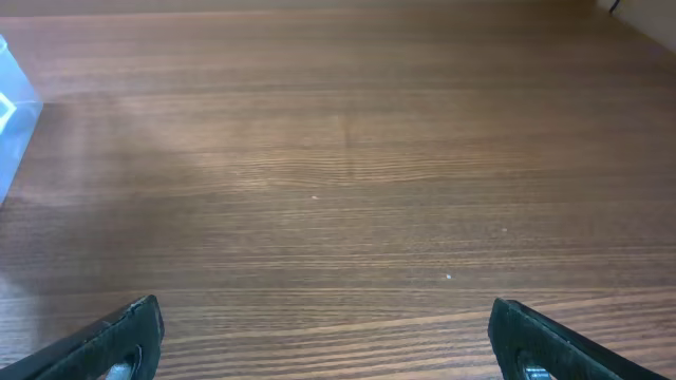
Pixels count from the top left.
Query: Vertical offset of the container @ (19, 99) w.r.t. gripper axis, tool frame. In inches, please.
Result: up 0.5 inches
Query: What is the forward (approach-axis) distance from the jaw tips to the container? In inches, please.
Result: 10.6 inches
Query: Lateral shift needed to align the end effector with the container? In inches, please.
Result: left 12.4 inches
